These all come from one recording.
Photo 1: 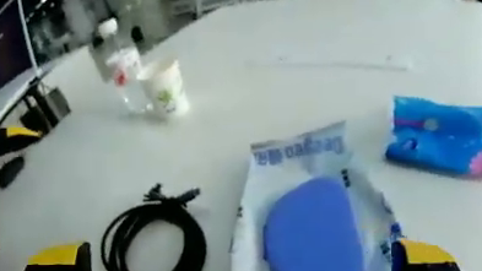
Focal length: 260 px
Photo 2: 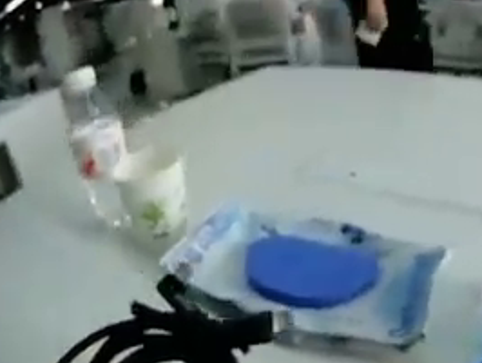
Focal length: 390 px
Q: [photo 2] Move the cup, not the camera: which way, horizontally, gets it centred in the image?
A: right
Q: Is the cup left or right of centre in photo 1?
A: left
